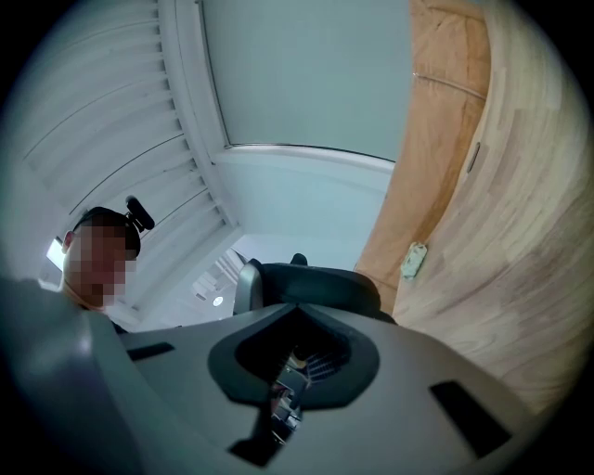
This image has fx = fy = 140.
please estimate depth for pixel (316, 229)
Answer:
Roughly 1.126 m.
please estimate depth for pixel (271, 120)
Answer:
Roughly 0.847 m.
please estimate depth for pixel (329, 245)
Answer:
Roughly 1.160 m.
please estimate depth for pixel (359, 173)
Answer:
Roughly 0.632 m.
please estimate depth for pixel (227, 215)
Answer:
Roughly 1.831 m.
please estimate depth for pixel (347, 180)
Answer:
Roughly 0.696 m.
